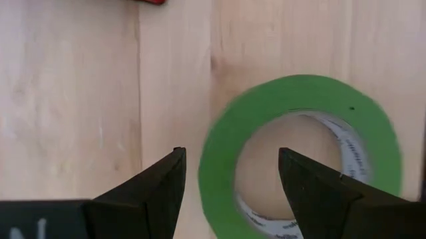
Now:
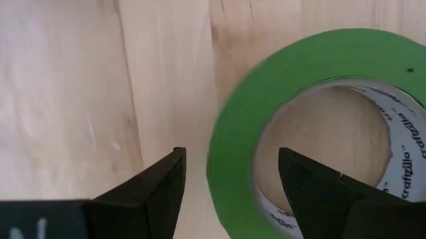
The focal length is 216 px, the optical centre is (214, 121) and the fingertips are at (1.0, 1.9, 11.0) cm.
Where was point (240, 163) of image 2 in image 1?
[226, 167]
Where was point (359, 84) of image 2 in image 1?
[317, 115]
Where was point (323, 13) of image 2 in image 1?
[296, 61]
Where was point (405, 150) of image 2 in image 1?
[350, 168]
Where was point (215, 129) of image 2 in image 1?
[209, 137]
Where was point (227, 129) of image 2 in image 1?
[218, 138]
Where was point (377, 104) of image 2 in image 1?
[333, 131]
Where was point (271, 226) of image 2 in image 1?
[247, 223]
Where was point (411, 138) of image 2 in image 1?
[354, 159]
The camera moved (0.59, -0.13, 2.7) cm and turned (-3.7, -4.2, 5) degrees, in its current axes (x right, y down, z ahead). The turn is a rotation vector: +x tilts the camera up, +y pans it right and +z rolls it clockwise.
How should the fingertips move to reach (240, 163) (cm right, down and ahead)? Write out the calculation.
Match in image 1: (226, 167)
Lens distortion: small
With the camera's turn undone = (226, 167) rotated by (3.7, 4.2, -5) degrees = (245, 151)
Shift in y = 151 - 163 = -12 px
Pixels from centre = 151 - 121 = 30 px
Depth = (focal length · move down - pixels from centre · move ahead) / shift = (216 · (-0.13) - 30 · 2.7) / (-12) = (-28.08 - 81) / (-12) = -109.08 / (-12) = 9.1 cm
Right of the camera = (x - centre x) · depth / focal length = (240 - 214) · 9.1 / 216 = 1.1 cm
Down from the camera = (y - centre y) · depth / focal length = (163 - 121) · 9.1 / 216 = 1.8 cm
Offset = (right, down, depth) - fingertips = (1.1, 1.8, 9.1) - (1.0, 1.9, 11.0) = (0.1, -0.1, -1.9) cm
Is that point where the fingertips would close? yes
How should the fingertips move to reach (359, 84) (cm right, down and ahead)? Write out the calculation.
Match in image 1: (317, 115)
Lens distortion: small
With the camera's turn undone = (317, 115) rotated by (3.7, 4.2, -5) degrees = (336, 90)
Shift in x = 336 - 359 = -23 px
Pixels from centre = 336 - 214 = 122 px
Depth = (focal length · move right - pixels from centre · move ahead) / shift = (216 · 0.59 - 122 · 2.7) / (-23) = (127.44 - 329.4) / (-23) = -201.96 / (-23) = 8.8 cm
Right of the camera = (x - centre x) · depth / focal length = (359 - 214) · 8.8 / 216 = 5.9 cm
Down from the camera = (y - centre y) · depth / focal length = (84 - 121) · 8.8 / 216 = -1.5 cm
Offset = (right, down, depth) - fingertips = (5.9, -1.5, 8.8) - (1.0, 1.9, 11.0) = (4.9, -3.4, -2.2) cm
Is that point where the fingertips would close? no
